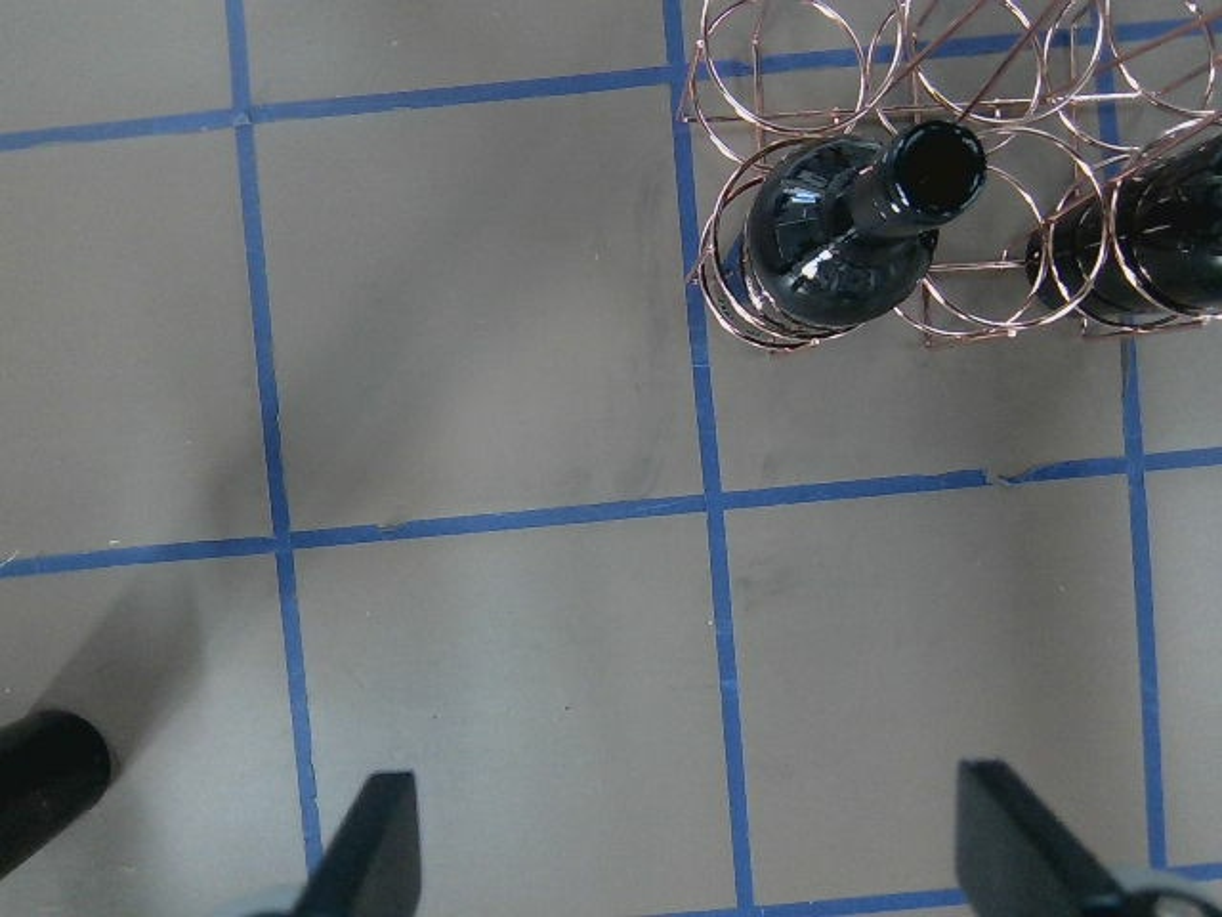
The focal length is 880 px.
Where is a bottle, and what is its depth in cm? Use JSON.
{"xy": [846, 214], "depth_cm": 29.2}
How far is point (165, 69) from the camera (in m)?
0.488
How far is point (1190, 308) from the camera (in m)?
0.377
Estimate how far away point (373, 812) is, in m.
0.128
